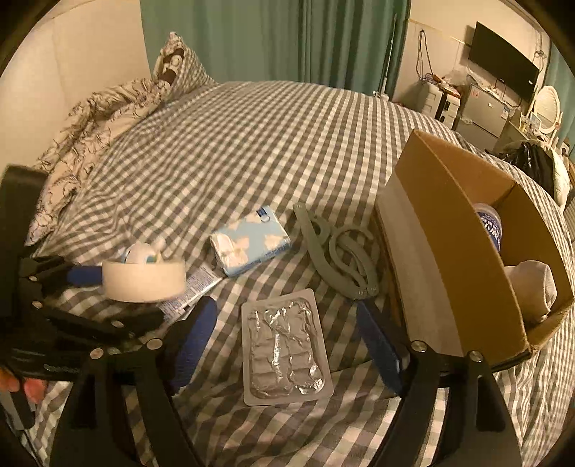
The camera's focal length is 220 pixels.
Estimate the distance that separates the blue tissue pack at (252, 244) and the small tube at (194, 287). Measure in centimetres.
about 7.2 centimetres
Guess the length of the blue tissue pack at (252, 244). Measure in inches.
about 2.8 inches
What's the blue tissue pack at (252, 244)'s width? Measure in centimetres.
about 4.9 centimetres
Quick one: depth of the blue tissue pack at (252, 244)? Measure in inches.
about 8.3 inches
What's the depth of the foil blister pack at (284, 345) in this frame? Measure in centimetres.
about 16.1 centimetres
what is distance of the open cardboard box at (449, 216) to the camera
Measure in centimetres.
about 10.3 centimetres
